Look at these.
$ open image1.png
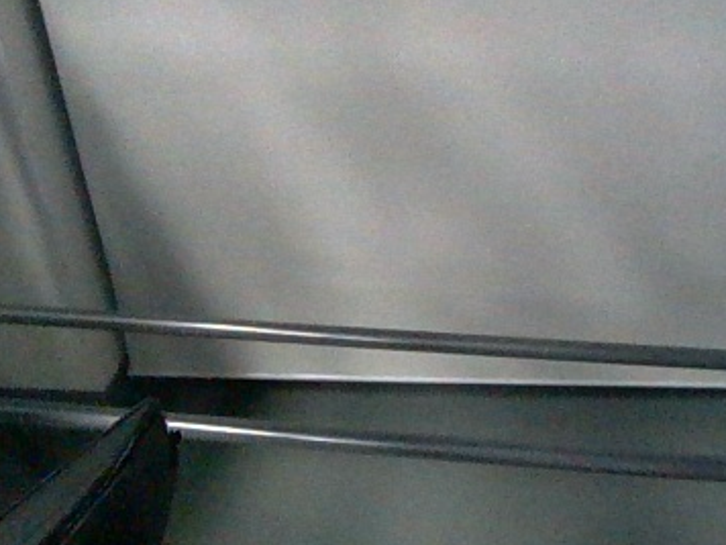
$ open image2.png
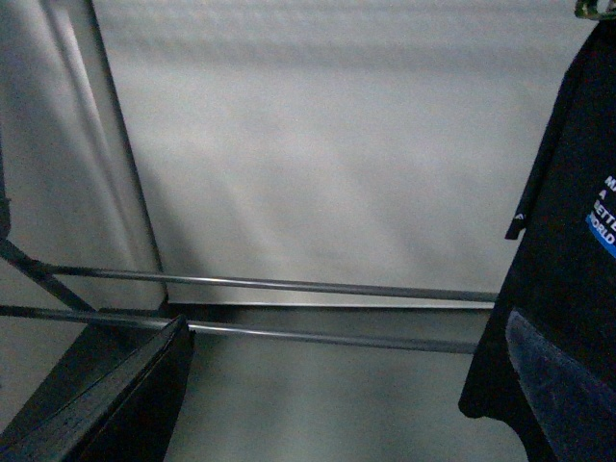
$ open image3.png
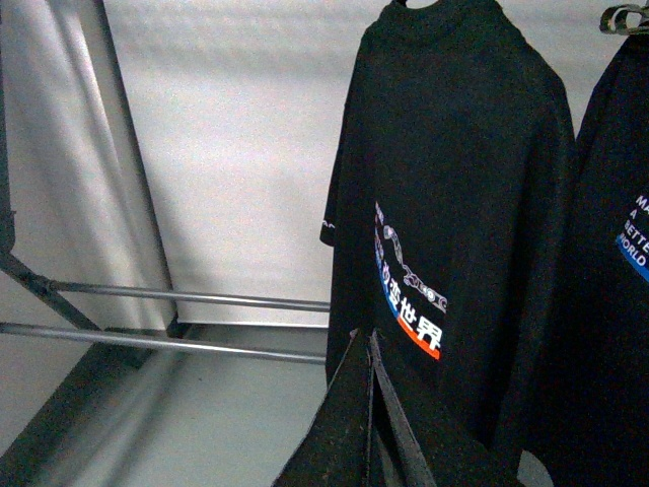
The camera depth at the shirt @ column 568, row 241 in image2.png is 2 feet.
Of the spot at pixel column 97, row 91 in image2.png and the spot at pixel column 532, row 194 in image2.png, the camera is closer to the spot at pixel column 532, row 194 in image2.png.
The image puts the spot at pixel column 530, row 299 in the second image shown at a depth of 2 feet.
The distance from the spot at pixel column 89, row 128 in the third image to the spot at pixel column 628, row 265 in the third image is 4 feet.
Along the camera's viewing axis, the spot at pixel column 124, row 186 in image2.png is 4 feet out.
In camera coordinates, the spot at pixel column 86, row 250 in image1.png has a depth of 5 feet.
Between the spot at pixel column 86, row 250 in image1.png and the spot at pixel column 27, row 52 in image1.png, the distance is 1 foot.
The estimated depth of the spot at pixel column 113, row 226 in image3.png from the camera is 4 feet.
